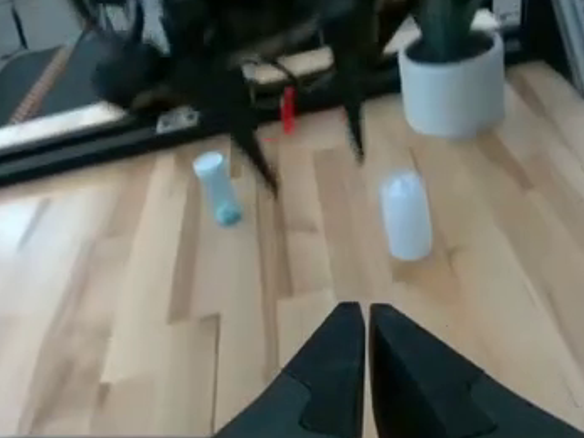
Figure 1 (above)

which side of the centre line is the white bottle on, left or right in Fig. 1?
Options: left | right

right

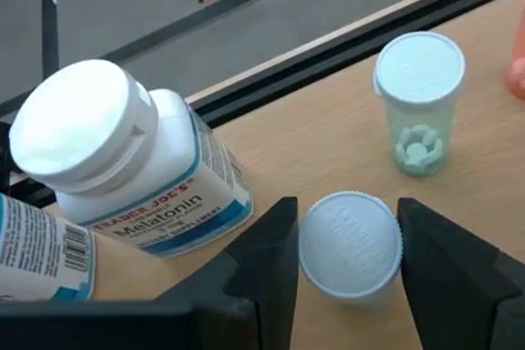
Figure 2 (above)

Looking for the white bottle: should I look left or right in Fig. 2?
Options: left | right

left

